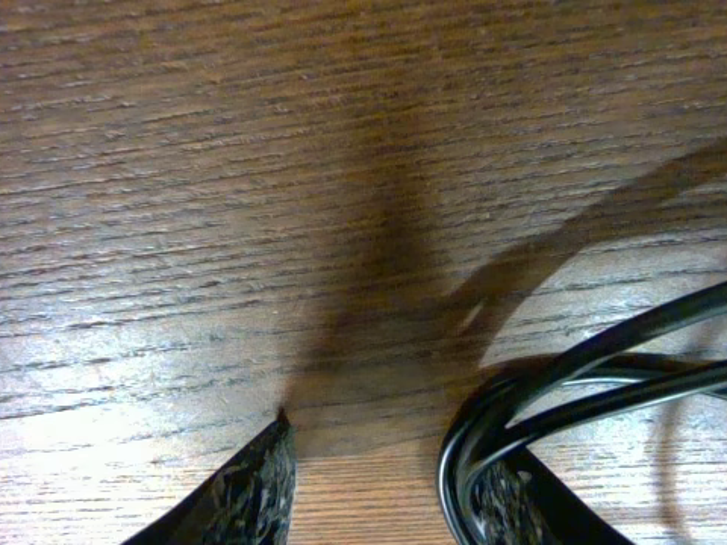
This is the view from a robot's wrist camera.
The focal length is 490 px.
Prompt: How far is point (605, 415) to point (85, 58)?
A. 8.2 inches B. 3.8 inches C. 17.5 inches
Response: B

Prompt: How far does the camera sit from point (452, 382)?
A. 5.5 inches B. 3.5 inches C. 13.3 inches D. 8.6 inches
Response: B

Prompt: Which is at less depth: point (447, 100) or point (46, 450)?
A. point (46, 450) B. point (447, 100)
Response: B

Prompt: Does point (685, 298) sit beyond the 6.8 inches mark from the camera?
A. Yes B. No
Response: B

Prompt: What is the distance between the camera and point (85, 58)?
A. 2.7 inches B. 1.8 inches
Response: A

Prompt: what depth is point (605, 415) at
A. 2.3 inches B. 4.8 inches C. 3.3 inches
Response: C

